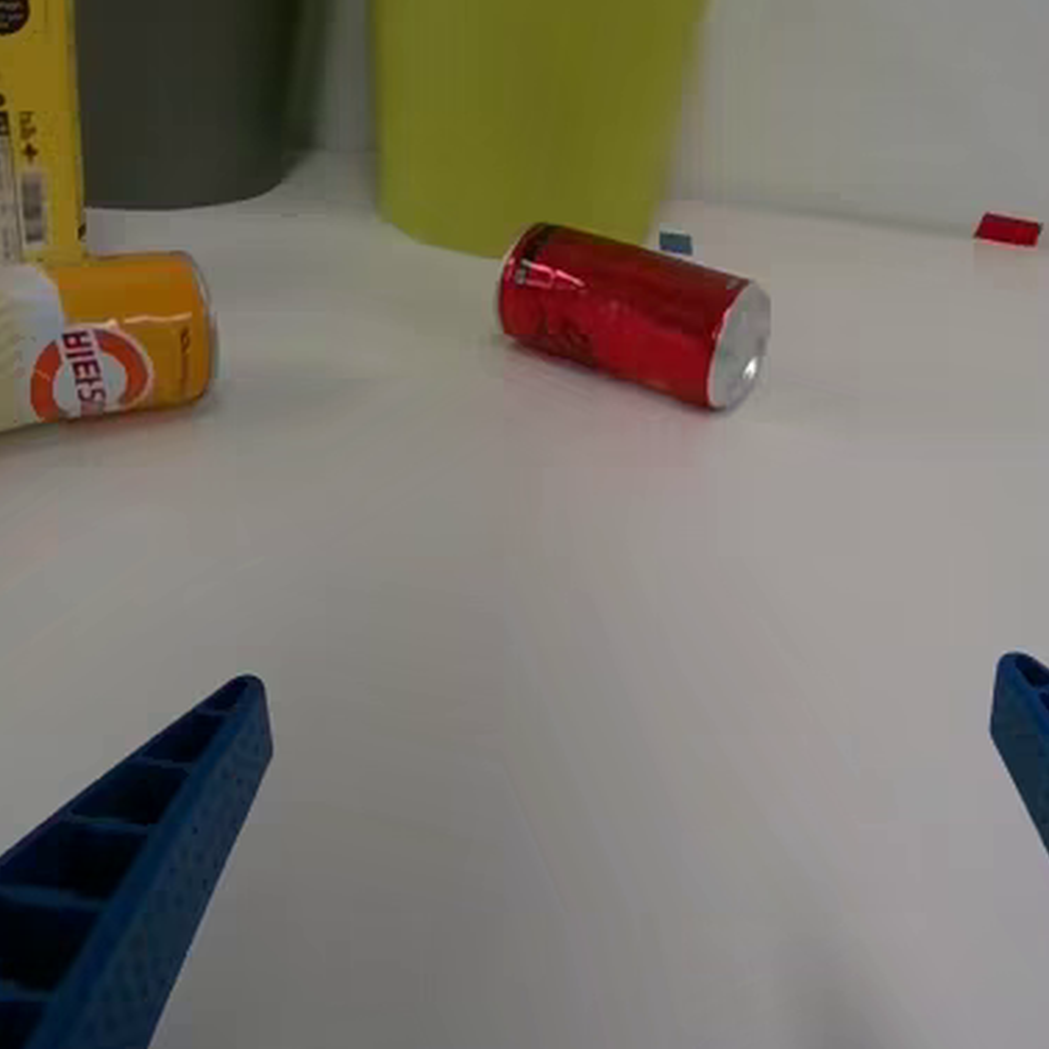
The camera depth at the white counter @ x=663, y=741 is 10.5 inches.
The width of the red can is 2.1 inches.
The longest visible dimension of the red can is 4.5 inches.
